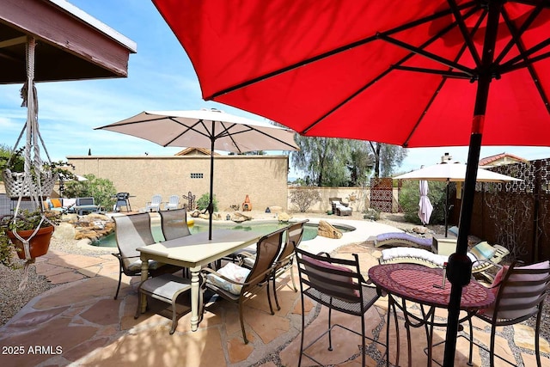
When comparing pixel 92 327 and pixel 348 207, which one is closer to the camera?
pixel 92 327

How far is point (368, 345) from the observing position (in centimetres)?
246

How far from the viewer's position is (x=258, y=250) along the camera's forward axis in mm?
2570

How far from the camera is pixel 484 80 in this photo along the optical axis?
3.57ft

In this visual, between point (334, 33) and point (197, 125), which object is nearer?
point (334, 33)

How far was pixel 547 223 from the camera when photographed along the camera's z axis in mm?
4449

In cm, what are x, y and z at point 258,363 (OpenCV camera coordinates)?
(-15, 158, 221)

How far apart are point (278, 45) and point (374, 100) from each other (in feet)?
3.33

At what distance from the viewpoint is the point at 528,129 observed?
211cm

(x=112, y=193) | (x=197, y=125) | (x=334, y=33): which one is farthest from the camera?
(x=112, y=193)

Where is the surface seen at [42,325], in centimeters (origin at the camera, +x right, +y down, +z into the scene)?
(-249, 152, 268)

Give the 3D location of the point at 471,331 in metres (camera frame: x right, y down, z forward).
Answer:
(1.77, 1.34, 2.26)

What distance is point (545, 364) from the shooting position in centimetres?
224

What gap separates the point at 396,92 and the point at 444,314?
9.02ft

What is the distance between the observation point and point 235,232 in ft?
13.7

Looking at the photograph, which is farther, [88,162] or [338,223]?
[88,162]

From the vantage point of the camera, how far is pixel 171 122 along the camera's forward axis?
3.79 metres

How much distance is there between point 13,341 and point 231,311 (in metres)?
2.09

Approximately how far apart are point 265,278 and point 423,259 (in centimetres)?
286

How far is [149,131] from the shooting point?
4.06m

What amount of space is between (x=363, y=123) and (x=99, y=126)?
344cm

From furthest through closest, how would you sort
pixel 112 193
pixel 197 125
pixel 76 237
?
pixel 112 193, pixel 76 237, pixel 197 125

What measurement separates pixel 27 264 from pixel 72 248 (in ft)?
16.7
